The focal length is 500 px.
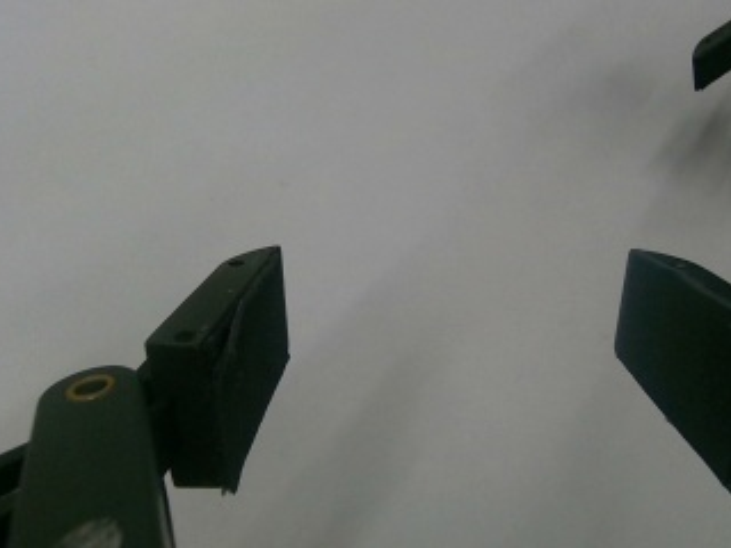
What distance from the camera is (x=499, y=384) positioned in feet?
0.580

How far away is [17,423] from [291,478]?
0.276 feet

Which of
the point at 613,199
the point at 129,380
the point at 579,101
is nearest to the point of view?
the point at 129,380

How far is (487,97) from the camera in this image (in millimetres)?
266

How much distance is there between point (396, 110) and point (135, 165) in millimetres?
124

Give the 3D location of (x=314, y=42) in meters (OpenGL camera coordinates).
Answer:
(-0.028, 0.128, -0.273)

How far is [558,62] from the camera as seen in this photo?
0.959 feet

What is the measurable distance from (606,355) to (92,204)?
210mm

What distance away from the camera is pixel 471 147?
243mm

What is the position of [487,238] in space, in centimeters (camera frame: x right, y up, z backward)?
(5.4, 1.5, -21.3)

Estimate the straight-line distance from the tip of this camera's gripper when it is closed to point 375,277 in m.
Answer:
0.086

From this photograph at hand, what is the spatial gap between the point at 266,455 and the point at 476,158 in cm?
16.4

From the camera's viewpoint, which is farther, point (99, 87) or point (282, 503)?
point (99, 87)

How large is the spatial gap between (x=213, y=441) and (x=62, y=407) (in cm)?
2.0

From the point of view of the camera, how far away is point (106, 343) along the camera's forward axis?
172mm

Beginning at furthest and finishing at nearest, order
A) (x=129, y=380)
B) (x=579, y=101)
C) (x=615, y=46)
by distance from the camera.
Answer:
1. (x=615, y=46)
2. (x=579, y=101)
3. (x=129, y=380)

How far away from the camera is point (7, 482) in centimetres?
6.6

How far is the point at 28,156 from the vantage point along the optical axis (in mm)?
211

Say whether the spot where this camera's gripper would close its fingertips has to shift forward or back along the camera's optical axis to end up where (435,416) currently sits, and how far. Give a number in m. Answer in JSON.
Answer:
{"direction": "forward", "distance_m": 0.057}

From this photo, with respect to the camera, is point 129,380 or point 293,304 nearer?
point 129,380

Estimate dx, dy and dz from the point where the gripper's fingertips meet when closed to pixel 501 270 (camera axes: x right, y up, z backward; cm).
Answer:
(3.9, 0.8, -9.3)

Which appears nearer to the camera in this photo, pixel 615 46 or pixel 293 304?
pixel 293 304

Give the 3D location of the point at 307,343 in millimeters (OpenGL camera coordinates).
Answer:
(-20, -25, -178)

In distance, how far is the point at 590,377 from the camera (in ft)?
0.596

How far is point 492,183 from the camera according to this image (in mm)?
231

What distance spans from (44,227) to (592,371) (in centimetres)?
21.5

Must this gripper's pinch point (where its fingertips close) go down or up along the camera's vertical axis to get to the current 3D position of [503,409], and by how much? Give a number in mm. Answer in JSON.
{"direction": "down", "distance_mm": 42}
